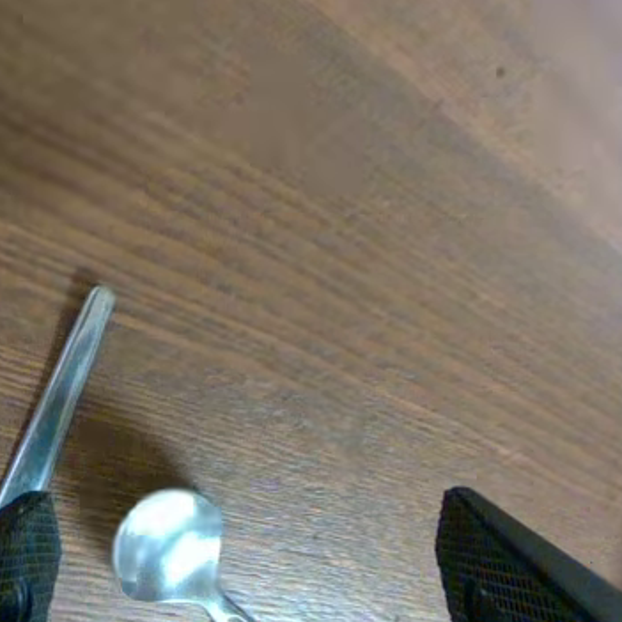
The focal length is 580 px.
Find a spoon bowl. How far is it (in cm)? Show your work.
Pixel: (171, 546)
Edge pixels: (123, 592), (220, 558)
Span in the image = sqrt((220 - 123)**2 + (592 - 558)**2) = 103 px
Real span ~ 2.5 cm
Depth = focal length * real span / span in the image = 580 * 2.5 / 103 = 14.1 cm
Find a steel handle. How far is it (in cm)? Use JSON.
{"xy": [61, 403], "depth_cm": 13.0}
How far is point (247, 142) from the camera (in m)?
0.155
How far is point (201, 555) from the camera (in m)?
0.143
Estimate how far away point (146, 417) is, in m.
0.141
